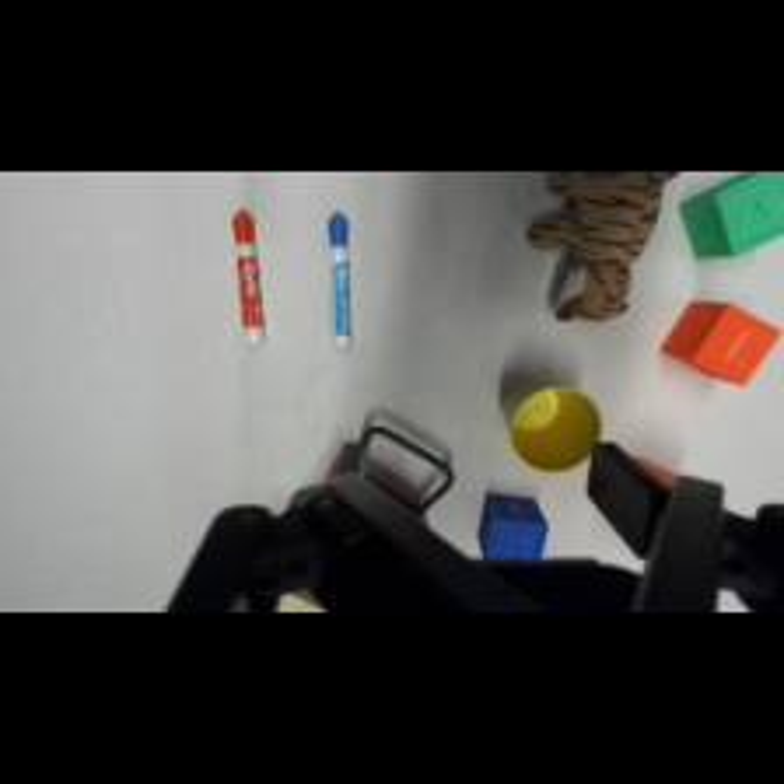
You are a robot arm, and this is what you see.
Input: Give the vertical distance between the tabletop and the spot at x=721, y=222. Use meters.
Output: 0.044m
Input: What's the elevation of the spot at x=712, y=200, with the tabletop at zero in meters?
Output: 0.041m
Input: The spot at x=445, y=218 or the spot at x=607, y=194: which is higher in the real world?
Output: the spot at x=607, y=194
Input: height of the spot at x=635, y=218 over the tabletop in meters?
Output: 0.071m
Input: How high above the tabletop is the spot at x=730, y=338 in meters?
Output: 0.052m
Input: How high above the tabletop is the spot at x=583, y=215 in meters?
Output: 0.050m
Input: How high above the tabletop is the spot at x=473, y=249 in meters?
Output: 0.000m
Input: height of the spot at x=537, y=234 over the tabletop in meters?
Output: 0.019m
